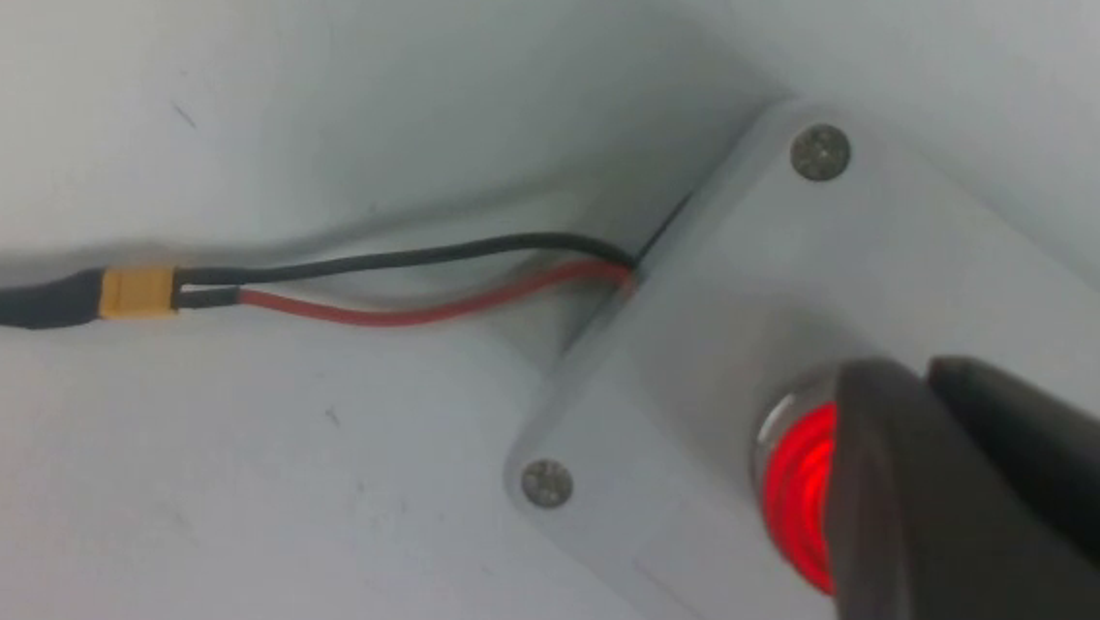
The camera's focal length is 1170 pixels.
Query: With depth measured from the camera, does `depth(the yellow connector) < depth(the glowing button at x=794, y=496)` hold?
[A] yes [B] no
Result: [B]
Query: Compared with the yellow connector, does the glowing button at x=794, y=496 need the focus ring turned more toward minimum focus?
[A] yes [B] no
Result: [A]
Query: Working up from the photo's lower edge, would the glowing button at x=794, y=496 be met sooner than the yellow connector?
[A] no [B] yes
Result: [B]
Query: Which of the two gets the larger horizontal pixel coordinate, the yellow connector or the glowing button at x=794, y=496?
[A] the yellow connector [B] the glowing button
Result: [B]
Query: Where should a highlight box go to cover the yellow connector, left or right?
[A] left [B] right
Result: [A]
